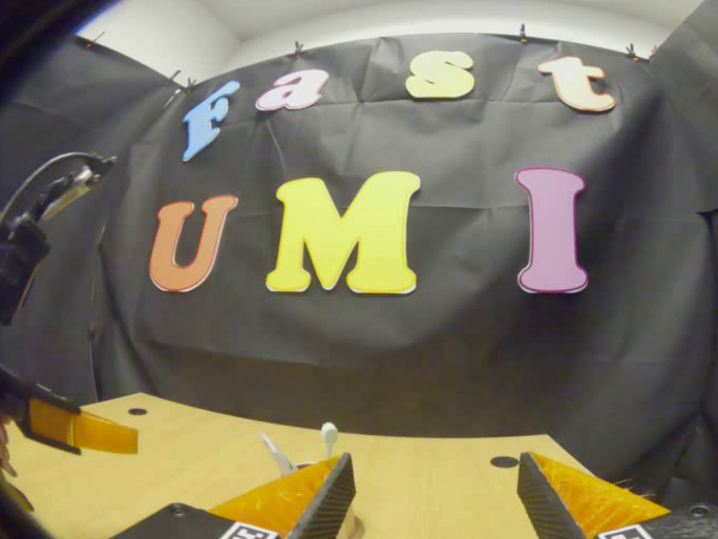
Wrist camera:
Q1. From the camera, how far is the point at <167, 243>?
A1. 88.6 cm

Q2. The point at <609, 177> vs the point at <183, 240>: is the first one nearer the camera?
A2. Yep

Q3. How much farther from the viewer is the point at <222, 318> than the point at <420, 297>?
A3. 11.2 cm

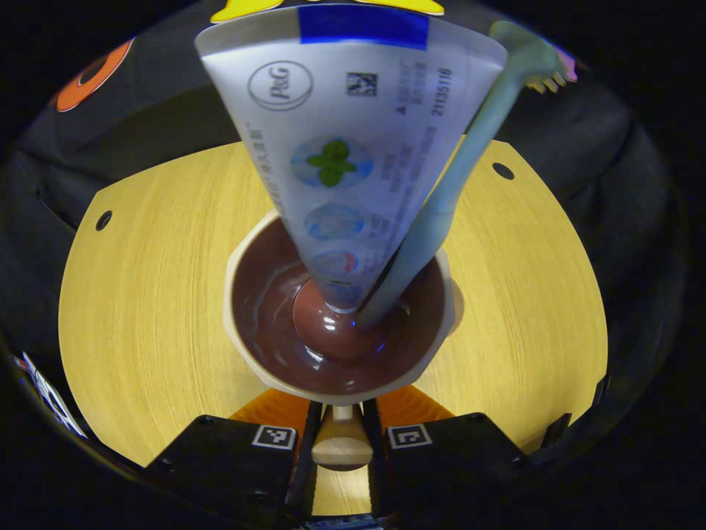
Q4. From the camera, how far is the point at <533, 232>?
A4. 34.8 cm

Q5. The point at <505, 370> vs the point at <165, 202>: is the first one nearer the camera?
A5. Yep

